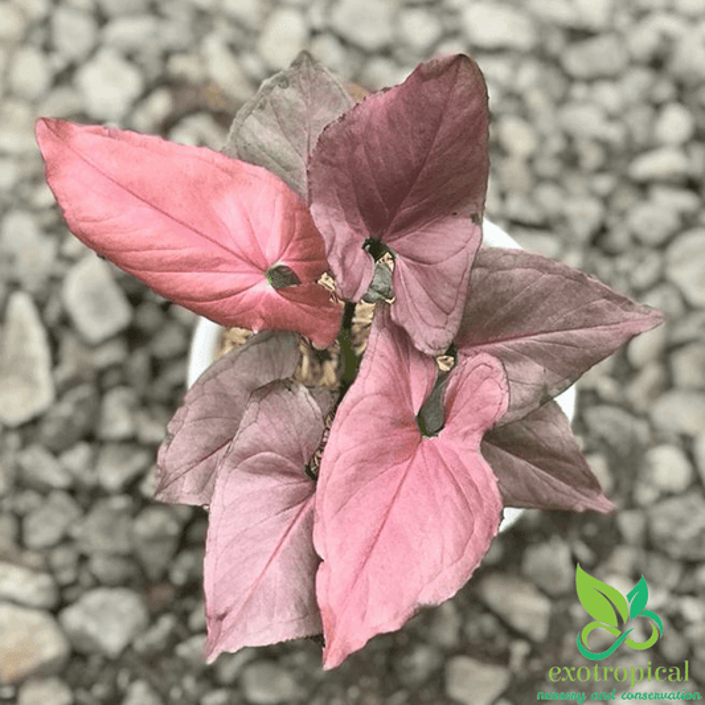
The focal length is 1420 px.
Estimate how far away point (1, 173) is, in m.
0.568
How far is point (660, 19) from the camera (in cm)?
60.0
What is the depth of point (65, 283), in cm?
55.6
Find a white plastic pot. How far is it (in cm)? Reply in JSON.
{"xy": [213, 340], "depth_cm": 48.3}
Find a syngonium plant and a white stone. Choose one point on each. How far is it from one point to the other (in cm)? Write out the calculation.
Syngonium plant: pixel (386, 398), depth: about 38.4 cm
White stone: pixel (105, 621), depth: about 53.2 cm
Difference in the image plane: about 13.5 cm
Depth difference = 53.2 - 38.4 = 14.8 cm
Straight-line distance = sqrt(difference in the image plane^2 + depth difference^2) = sqrt(13.5^2 + 14.8^2) = 20.0 cm
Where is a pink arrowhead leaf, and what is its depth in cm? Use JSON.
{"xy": [401, 492], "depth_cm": 38.1}
